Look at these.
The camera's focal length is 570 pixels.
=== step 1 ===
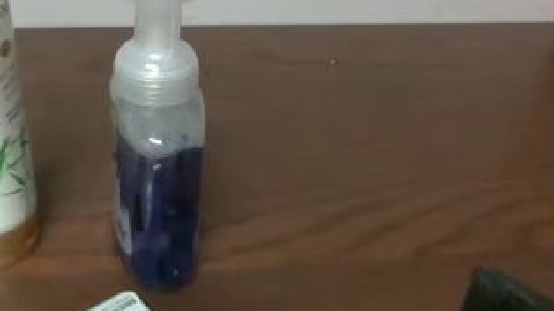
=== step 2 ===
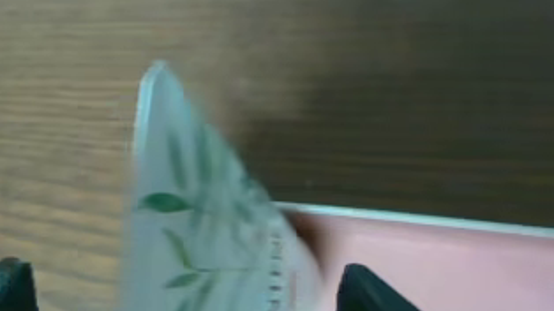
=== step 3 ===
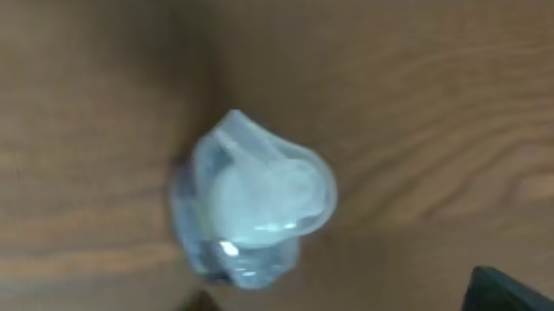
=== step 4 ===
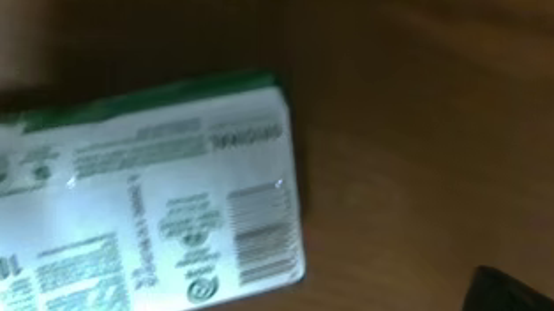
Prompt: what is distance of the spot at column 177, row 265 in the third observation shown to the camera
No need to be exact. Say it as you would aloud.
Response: thirty-seven centimetres

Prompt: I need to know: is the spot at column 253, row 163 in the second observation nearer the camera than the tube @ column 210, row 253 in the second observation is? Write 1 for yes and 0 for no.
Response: 0

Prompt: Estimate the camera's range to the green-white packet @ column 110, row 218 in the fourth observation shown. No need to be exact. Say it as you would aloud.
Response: thirteen centimetres

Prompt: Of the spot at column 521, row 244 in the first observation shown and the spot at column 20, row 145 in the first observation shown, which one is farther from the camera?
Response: the spot at column 521, row 244 in the first observation shown

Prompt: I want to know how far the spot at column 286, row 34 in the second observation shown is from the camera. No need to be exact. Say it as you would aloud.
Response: thirty-one centimetres

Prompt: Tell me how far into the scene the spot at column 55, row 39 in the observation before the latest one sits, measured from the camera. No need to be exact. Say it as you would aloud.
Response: thirty-seven centimetres

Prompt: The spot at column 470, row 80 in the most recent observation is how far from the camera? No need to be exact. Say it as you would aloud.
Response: nineteen centimetres

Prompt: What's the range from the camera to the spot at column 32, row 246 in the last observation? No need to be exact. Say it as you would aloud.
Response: thirteen centimetres

